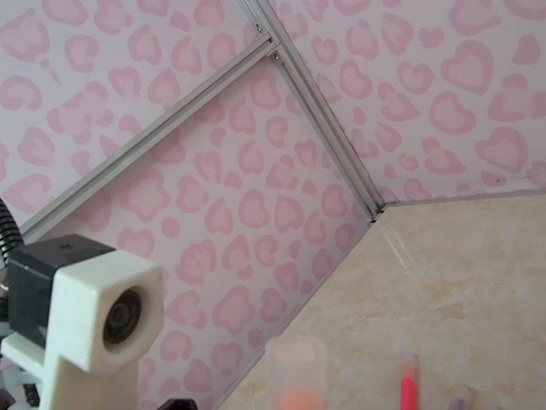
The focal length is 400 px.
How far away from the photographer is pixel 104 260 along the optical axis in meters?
0.13

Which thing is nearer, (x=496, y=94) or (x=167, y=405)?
(x=167, y=405)

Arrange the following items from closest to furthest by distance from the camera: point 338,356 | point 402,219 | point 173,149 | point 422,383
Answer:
point 422,383
point 338,356
point 173,149
point 402,219

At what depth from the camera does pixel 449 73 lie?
0.63 metres

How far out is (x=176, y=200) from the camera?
0.71m

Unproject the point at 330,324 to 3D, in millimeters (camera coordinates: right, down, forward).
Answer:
(87, 179, 638)

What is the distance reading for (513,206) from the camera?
617mm

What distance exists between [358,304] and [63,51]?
609mm

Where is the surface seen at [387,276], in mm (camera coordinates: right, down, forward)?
(177, 108, 652)

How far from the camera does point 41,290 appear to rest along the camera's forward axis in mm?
120

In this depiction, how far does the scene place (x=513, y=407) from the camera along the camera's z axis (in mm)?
384

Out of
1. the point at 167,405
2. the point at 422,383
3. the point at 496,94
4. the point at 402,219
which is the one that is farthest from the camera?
the point at 402,219

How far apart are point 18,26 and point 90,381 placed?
2.153 ft

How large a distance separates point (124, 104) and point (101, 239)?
22.1 centimetres

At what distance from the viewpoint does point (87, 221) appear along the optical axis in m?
0.63

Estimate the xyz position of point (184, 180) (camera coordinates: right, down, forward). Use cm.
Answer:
(-16.5, -4.1, 71.7)

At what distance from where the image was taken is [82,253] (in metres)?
0.13

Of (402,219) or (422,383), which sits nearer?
(422,383)

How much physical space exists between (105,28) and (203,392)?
2.051ft

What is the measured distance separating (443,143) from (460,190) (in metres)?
0.09

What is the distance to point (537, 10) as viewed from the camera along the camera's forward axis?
51.8cm

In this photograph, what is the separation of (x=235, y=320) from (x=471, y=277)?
0.41 metres

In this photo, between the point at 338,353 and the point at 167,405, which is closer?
the point at 167,405
